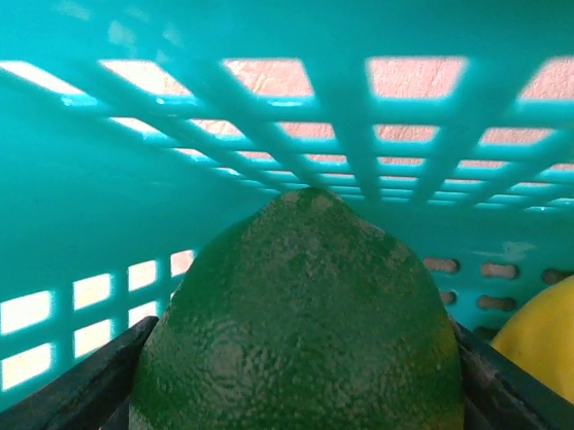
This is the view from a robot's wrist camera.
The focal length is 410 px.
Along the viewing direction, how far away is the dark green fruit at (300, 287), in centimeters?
Approx. 7.5 cm.
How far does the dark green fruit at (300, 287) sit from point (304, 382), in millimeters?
Approx. 16 mm.
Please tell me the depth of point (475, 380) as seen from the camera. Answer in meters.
Approx. 0.078 m.
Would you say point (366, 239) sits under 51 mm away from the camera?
No.
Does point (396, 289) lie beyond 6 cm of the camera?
Yes.
